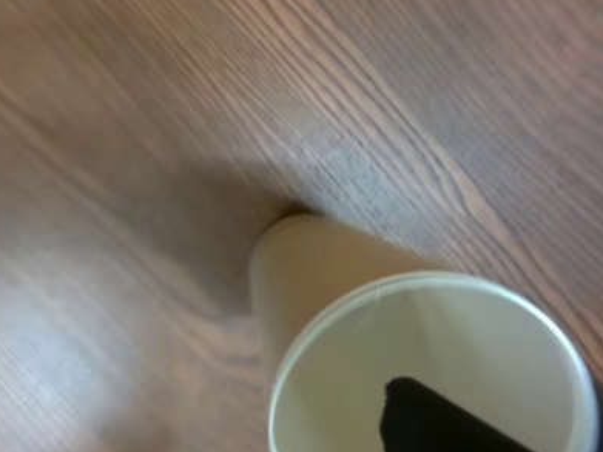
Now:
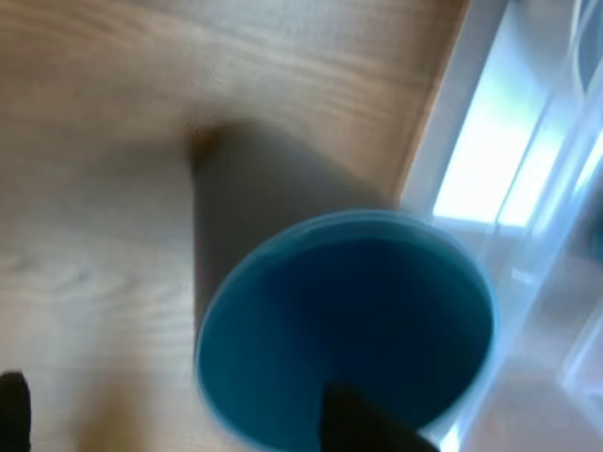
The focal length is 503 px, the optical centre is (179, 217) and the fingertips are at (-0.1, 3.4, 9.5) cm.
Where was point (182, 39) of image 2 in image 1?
[484, 228]
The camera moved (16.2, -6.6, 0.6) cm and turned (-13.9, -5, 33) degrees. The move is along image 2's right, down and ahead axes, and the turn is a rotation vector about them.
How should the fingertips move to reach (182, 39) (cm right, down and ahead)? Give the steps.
Same point in image 1: (484, 228)
Lens distortion: small
With the camera's turn undone = (484, 228) rotated by (13.9, 5, -33) degrees = (483, -99)
Parallax in x = 483 − 182 = 301 px
Pixels from centre = 483 − 179 = 304 px
Depth = (focal length × move right − pixels from centre × move ahead) ÷ parallax = (503 × 16.2 − 304 × 0.6) ÷ 301 = (8148.6 − 182.4) ÷ 301 = 7966.2 ÷ 301 = 26.5 cm
Right of the camera = (x − centre x) × depth ÷ focal length = (182 − 179) × 26.5 ÷ 503 = 0.2 cm
Down from the camera = (y − centre y) × depth ÷ focal length = (39 − 217) × 26.5 ÷ 503 = -9.4 cm
From the fingertips = (right, down, depth) − fingertips = (0.2, -9.4, 26.5) − (-0.1, 3.4, 9.5) = (0.3, -12.8, 17.0) cm
Between the fingers? no
